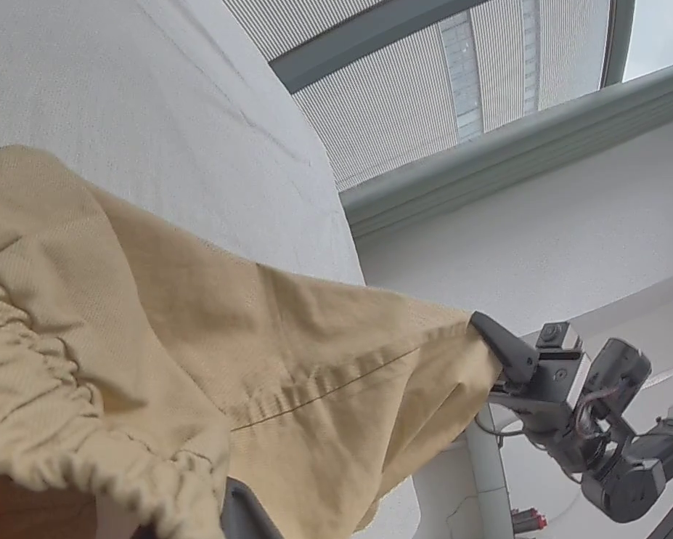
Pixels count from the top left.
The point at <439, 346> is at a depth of 0.3 meters.
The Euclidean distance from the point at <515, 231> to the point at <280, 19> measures 1.5 meters.
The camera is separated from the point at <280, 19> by 1.3 meters.
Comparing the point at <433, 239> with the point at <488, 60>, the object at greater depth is the point at <433, 239>.
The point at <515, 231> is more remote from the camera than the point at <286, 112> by 1.0 meters.
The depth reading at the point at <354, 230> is 2.1 meters.
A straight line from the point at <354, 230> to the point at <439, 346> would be 1.9 meters long.
